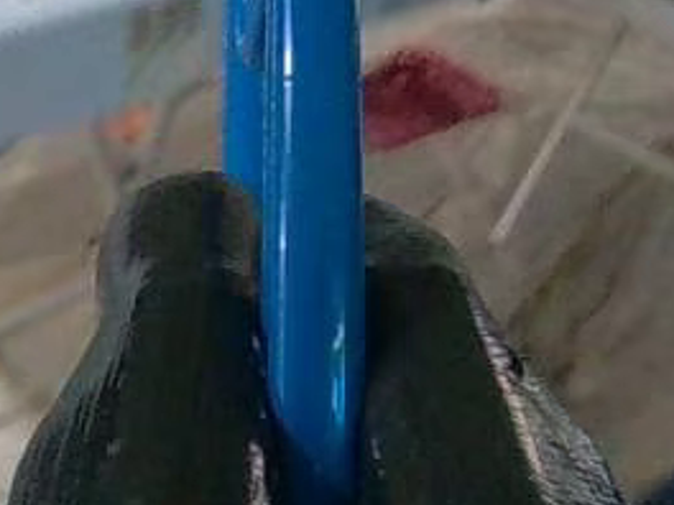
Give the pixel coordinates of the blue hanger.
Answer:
[302,70]

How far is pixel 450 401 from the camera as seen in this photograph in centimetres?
6.4

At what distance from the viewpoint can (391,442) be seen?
6.2 cm

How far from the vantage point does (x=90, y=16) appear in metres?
0.339

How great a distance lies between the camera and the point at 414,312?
0.070 meters

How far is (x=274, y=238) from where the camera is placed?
0.226 ft

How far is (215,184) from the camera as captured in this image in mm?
87

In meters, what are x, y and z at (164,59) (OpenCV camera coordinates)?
(-0.063, -0.070, 0.366)

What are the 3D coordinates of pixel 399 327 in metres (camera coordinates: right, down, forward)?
(0.004, 0.005, 0.069)

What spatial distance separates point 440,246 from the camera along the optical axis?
0.256 ft

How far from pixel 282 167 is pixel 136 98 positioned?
309 millimetres

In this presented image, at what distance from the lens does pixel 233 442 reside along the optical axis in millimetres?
61
